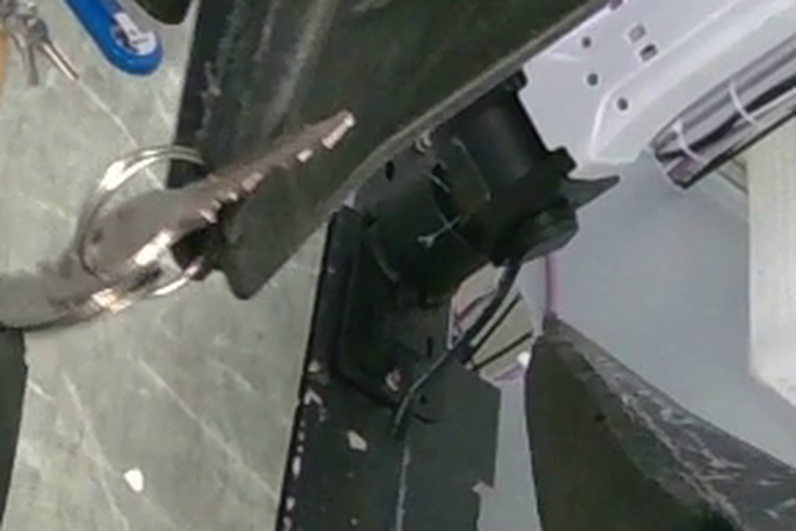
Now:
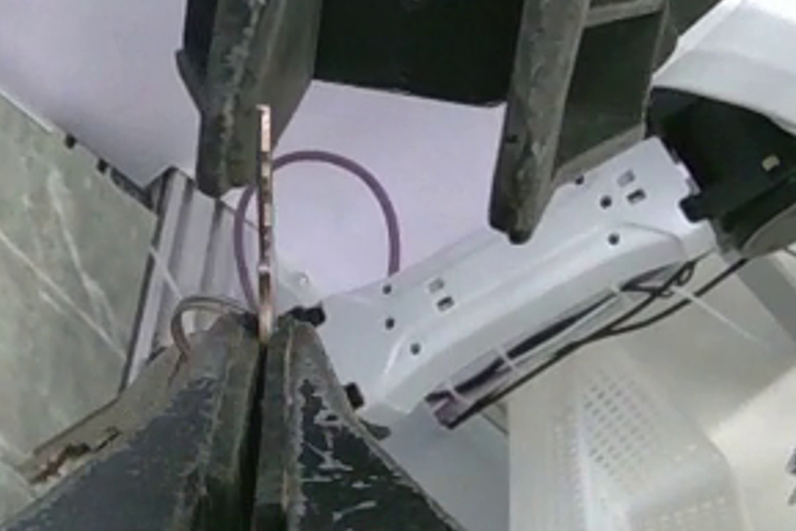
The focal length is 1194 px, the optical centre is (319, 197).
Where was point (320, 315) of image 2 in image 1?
[522, 78]
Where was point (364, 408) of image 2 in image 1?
[578, 168]
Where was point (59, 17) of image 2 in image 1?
out of view
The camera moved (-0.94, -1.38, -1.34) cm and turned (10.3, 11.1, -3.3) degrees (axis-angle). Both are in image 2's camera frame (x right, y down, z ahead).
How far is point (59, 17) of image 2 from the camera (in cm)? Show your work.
In image 1: out of view, so can't triangulate
Estimated depth ≈ 82.7 cm
